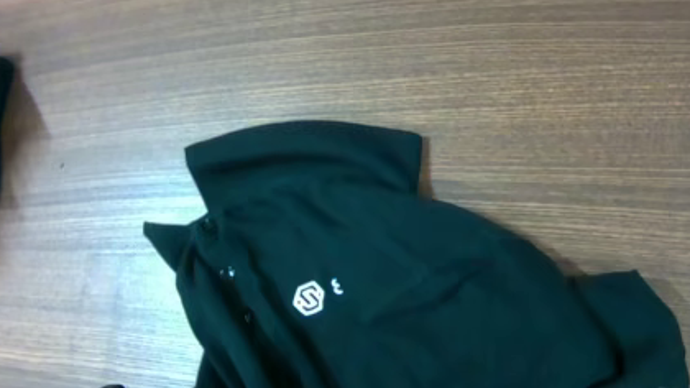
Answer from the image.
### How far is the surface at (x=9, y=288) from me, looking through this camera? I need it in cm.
50.6 centimetres from the camera.

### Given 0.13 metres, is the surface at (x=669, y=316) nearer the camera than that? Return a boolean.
False

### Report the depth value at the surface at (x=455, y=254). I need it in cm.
I'd estimate 33.2 centimetres.

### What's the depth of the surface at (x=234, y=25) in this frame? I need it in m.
The depth is 0.484 metres.

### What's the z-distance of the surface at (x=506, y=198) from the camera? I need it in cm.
Close to 34.2 centimetres.

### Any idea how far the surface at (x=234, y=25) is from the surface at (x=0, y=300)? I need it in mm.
Somewhere around 323 millimetres.

